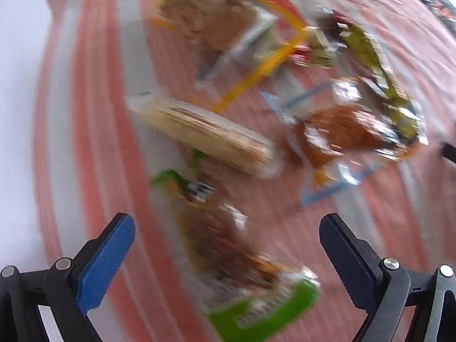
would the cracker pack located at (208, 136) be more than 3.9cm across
no
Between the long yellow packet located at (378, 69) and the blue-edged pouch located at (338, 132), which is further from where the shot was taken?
Looks like the long yellow packet.
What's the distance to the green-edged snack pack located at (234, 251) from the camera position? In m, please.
That's 0.112m.
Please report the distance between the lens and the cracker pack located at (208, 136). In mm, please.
I'd say 134mm.
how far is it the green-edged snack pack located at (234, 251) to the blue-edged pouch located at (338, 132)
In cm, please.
~10.7cm
